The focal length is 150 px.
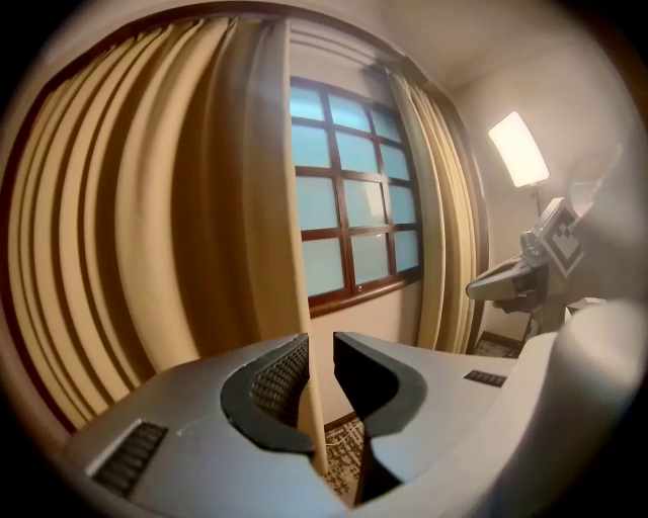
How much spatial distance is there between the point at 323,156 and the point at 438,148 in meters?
0.671

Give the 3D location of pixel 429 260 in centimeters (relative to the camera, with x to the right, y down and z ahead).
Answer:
(59.3, 2.4, 73.3)

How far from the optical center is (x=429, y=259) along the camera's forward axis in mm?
733

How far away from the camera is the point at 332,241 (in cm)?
63.3

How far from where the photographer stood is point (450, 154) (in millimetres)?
680

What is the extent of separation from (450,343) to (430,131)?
1315 millimetres

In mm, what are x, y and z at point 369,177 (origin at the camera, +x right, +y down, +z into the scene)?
(235, -385, 684)

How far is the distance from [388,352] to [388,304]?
789 millimetres

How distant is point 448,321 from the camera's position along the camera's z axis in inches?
29.13

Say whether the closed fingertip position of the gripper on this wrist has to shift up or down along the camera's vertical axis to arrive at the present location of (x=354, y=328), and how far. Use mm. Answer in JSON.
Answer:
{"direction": "down", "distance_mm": 292}

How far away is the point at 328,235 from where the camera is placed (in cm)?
62.1

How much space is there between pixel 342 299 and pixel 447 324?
72.8 centimetres

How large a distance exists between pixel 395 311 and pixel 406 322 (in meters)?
0.158

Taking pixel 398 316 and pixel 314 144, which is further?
pixel 398 316

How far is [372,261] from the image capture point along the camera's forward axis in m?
0.715

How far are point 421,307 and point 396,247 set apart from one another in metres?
0.481

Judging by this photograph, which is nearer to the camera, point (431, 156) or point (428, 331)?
point (431, 156)

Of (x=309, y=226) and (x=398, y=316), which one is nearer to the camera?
(x=309, y=226)

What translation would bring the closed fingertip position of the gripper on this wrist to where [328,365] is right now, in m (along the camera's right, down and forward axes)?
(0.029, 0.470, 0.528)

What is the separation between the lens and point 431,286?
739 millimetres

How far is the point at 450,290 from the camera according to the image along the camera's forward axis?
0.722m

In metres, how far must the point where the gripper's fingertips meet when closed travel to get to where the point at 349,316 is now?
0.612

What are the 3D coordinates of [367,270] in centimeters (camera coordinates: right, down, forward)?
(21.8, 6.9, 70.5)

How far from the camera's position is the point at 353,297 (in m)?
0.669

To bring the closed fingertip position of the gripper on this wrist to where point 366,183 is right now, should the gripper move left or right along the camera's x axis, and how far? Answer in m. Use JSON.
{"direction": "right", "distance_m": 0.209}
